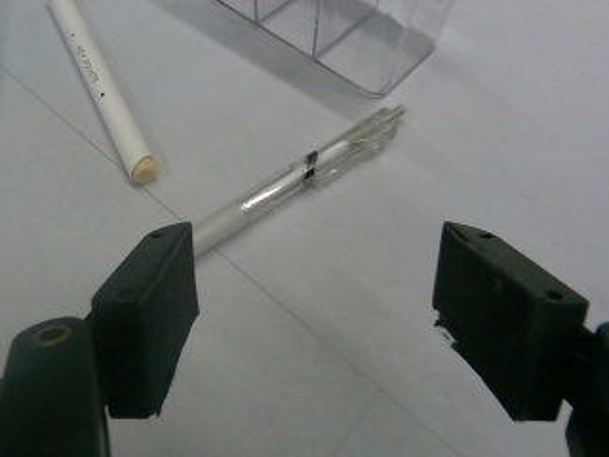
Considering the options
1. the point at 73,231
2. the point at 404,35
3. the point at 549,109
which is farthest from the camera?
the point at 549,109

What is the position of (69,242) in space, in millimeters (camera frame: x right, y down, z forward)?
(-98, 6, 167)

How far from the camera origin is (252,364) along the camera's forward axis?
0.496 feet

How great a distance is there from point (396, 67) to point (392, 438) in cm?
17.2

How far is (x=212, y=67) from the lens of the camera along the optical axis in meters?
0.215

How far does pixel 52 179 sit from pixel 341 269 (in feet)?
0.442

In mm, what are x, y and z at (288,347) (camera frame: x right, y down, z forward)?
(-6, 45, 155)

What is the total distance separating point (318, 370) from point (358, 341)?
0.061 ft

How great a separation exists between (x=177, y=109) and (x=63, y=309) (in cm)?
10.6

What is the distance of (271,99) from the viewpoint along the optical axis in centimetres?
20.7

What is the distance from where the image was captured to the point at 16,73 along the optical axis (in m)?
0.205

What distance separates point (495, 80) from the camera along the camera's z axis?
222 mm

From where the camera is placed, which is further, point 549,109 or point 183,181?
point 549,109

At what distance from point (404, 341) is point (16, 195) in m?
0.176

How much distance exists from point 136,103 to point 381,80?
4.93 inches

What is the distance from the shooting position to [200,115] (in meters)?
0.200

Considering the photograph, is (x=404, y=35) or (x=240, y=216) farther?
(x=404, y=35)

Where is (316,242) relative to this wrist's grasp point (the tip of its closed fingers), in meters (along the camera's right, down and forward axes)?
(0.003, 0.000, 0.062)

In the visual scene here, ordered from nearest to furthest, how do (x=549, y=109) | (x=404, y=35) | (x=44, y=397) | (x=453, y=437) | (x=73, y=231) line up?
(x=44, y=397) → (x=453, y=437) → (x=73, y=231) → (x=404, y=35) → (x=549, y=109)

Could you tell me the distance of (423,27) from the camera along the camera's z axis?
20.0 centimetres

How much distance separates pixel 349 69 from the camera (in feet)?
0.717

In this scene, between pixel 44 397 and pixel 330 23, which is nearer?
pixel 44 397

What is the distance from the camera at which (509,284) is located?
0.248 feet

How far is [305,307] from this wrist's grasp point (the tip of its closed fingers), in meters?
0.055

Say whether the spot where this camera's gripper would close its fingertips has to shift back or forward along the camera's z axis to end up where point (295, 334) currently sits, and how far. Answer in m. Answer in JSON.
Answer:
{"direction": "forward", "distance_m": 0.045}

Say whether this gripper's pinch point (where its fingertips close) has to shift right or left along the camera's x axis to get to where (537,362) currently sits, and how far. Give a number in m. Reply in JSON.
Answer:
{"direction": "right", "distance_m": 0.037}

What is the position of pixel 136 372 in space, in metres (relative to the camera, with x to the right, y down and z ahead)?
(-0.028, 0.024, 0.067)
